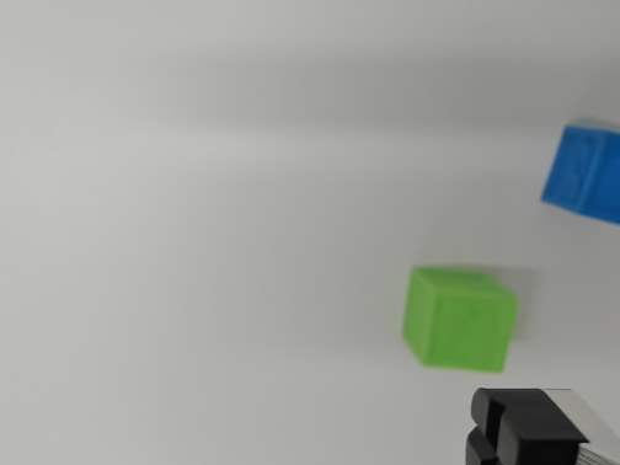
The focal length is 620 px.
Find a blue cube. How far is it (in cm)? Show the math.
Position in the image: (583, 185)
Edges: (579, 214), (601, 129)
Size in pixels = √((601 - 579)² + (214 - 129)²) = 88 px
Actual size ≈ 5.4 cm
Depth = focal length × actual size / size in pixels = 620 × 5.4 / 88 = 38.0 cm
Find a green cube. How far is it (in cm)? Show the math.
Position in the image: (460, 309)
Edges: (406, 313), (512, 325)
Size in pixels = √((512 - 406)² + (325 - 313)²) = 107 px
Actual size ≈ 7.1 cm
Depth = focal length × actual size / size in pixels = 620 × 7.1 / 107 = 41.1 cm
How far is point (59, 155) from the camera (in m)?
0.446
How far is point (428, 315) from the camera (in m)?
0.415
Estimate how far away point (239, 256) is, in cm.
45.8
